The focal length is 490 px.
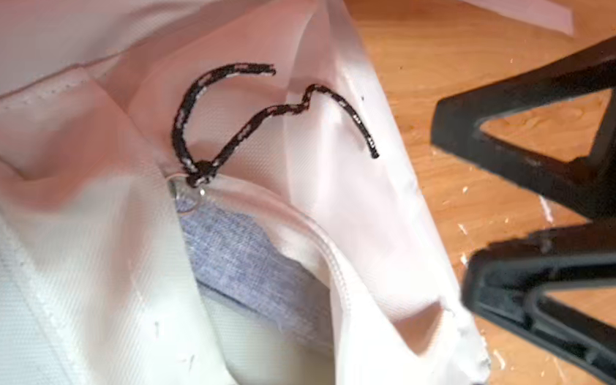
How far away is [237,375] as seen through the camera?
0.212 metres

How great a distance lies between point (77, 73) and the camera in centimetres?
18.4

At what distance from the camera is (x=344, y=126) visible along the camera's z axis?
0.229m

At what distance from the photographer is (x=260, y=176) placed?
0.200 meters

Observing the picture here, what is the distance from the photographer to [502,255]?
104mm

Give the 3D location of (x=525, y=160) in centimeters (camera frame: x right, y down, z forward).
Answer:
(7.3, -1.0, 15.9)

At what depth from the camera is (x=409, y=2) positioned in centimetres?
33.8

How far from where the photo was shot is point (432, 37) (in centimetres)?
34.7

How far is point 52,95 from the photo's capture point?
0.177 metres

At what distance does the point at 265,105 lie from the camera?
0.673 ft
